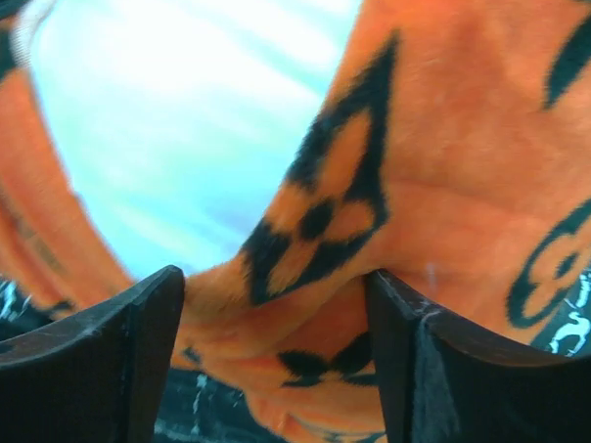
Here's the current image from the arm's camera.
1. Using depth, how far is pixel (x=391, y=190) from pixel (x=120, y=414)? (Unit: inches) Just the number.
3.8
2. Say the depth of pixel (x=120, y=414). (Unit: inches) Just the number.
3.6
3. Pixel (x=218, y=367) is how far from the camera? (Unit: inches) Just the number.
7.2
4. What depth would a depth sensor at the camera report for pixel (x=391, y=190)? (Unit: inches) Just the number.
5.3
5. Please compute the straight-line distance between pixel (x=421, y=349) and pixel (x=218, y=367). (Unit: inches) Just the number.
4.7
